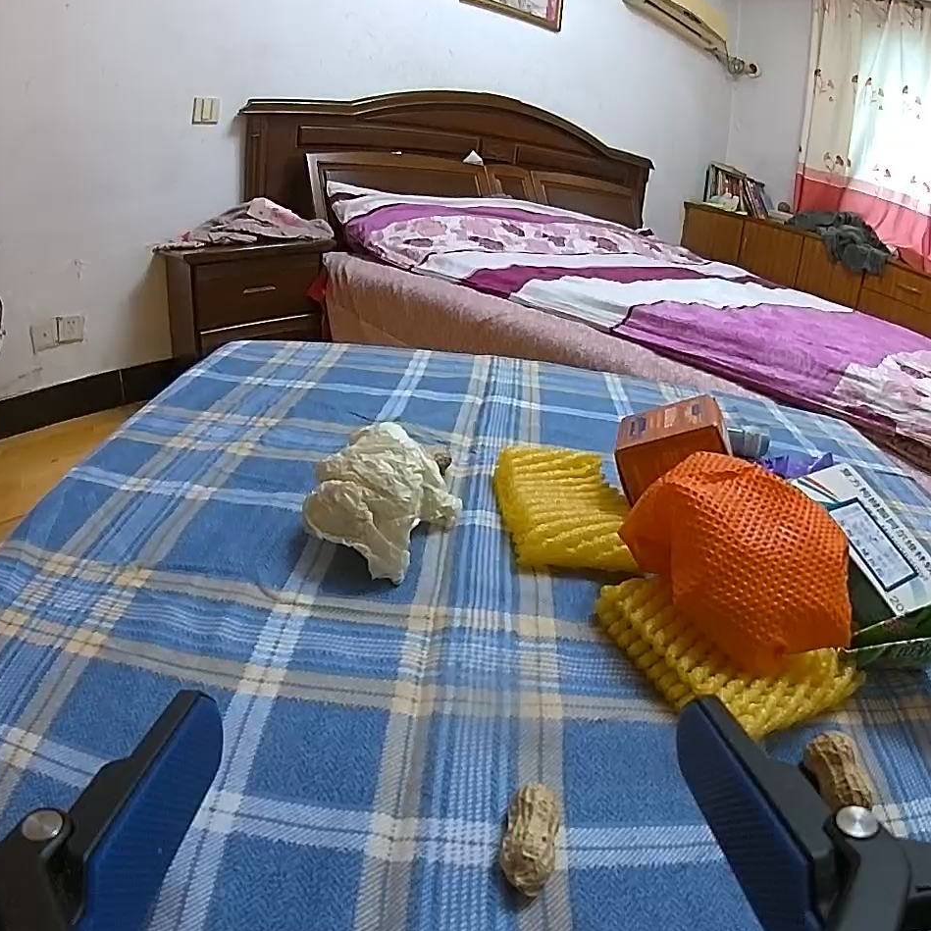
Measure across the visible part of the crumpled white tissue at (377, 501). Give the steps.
Actual size ≈ 4.9 cm
Edges: (341, 546), (423, 447)
Apparent size = √((423 - 341)² + (546 - 447)²) = 129 px
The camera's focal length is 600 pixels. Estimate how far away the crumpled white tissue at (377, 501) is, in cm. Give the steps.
Distance from the camera = focal length × actual size / apparent size = 600 × 4.9 / 129 = 22.8 cm
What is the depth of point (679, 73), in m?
2.481
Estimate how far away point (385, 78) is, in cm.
171.8
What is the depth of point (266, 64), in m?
1.461
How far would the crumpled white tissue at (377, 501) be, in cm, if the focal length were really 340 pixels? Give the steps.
Distance from the camera = focal length × actual size / apparent size = 340 × 4.9 / 129 = 12.9 cm
